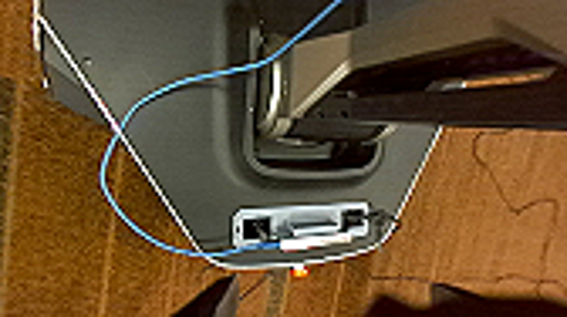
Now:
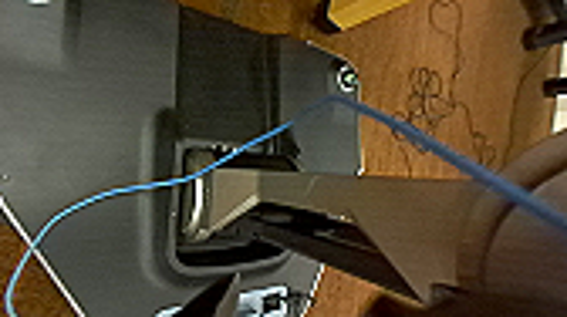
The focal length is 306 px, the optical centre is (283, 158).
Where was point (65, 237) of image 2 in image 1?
[148, 126]
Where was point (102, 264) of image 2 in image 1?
[183, 157]
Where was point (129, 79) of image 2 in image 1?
out of view
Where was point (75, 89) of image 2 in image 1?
out of view
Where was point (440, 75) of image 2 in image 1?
out of view
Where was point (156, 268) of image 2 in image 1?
[235, 165]
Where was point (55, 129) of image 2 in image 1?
[131, 14]
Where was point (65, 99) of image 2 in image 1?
out of view
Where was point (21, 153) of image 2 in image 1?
[102, 38]
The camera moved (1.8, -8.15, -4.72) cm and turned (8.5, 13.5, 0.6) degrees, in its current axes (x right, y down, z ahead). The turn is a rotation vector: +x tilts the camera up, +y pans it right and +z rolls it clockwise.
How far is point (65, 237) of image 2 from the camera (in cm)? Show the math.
Match in image 1: (148, 126)
Lens distortion: small
Corrected for the turn = (148, 126) rotated by (-8.5, -13.5, -0.6) degrees = (51, 172)
Parallax in y = 172 - 237 = -65 px
Pixels from centre = 172 - 158 = 14 px
Depth = (focal length × move down - pixels from centre × move ahead) / parallax = (306 × (-8.15) - 14 × (-4.72)) / (-65) = (-2493.9 - (-66.08)) / (-65) = -2427.82 / (-65) = 37.4 cm
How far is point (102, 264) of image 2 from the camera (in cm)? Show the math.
Match in image 1: (183, 157)
Lens distortion: small
Corrected for the turn = (183, 157) rotated by (-8.5, -13.5, -0.6) degrees = (93, 207)
Parallax in y = 207 - 264 = -57 px
Pixels from centre = 207 - 158 = 49 px
Depth = (focal length × move down - pixels from centre × move ahead) / parallax = (306 × (-8.15) - 49 × (-4.72)) / (-57) = (-2493.9 - (-231.28)) / (-57) = -2262.62 / (-57) = 39.7 cm
